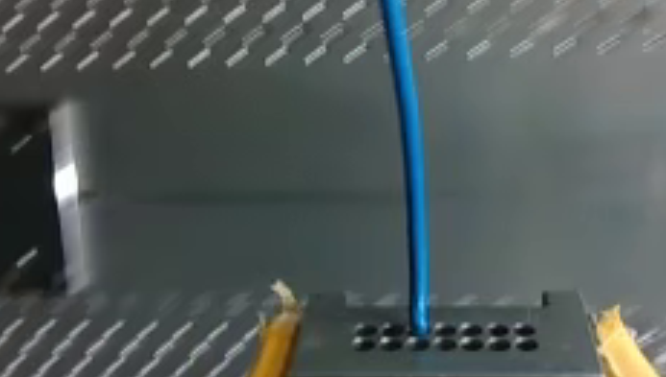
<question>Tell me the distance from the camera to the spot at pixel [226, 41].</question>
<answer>43.9 cm.</answer>
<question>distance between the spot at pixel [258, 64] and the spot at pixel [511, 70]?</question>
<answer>12.5 cm.</answer>
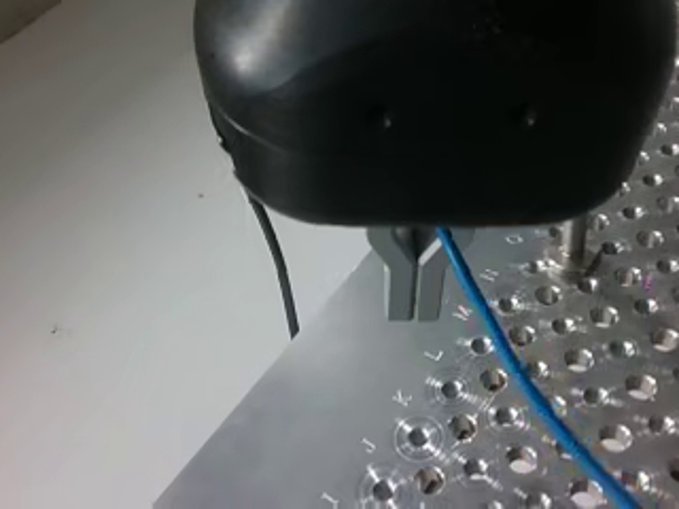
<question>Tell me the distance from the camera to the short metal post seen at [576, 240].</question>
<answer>22.3 cm.</answer>
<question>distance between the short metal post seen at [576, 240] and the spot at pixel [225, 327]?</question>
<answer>97.9 cm.</answer>
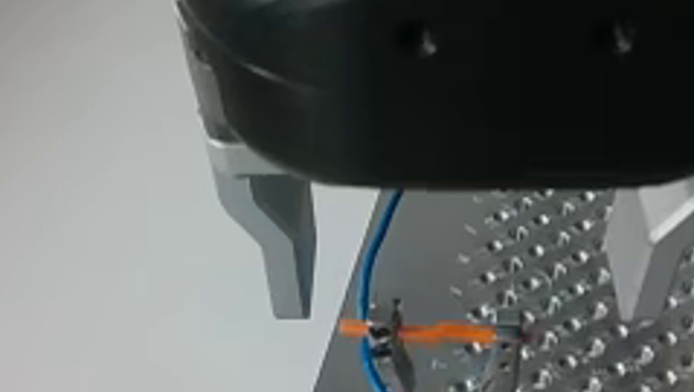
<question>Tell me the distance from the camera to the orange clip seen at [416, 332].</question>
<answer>18.4 cm.</answer>
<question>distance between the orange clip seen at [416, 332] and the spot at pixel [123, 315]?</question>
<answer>115.4 cm.</answer>
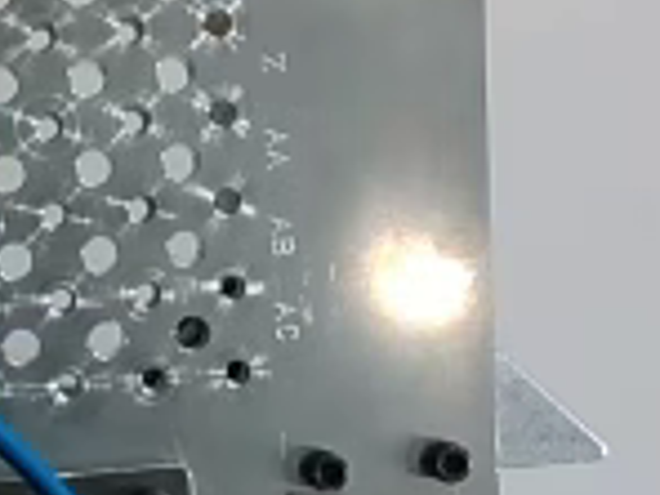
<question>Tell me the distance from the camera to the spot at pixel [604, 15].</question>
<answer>34.7 cm.</answer>
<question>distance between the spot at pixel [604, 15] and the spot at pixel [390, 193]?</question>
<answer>7.1 cm.</answer>
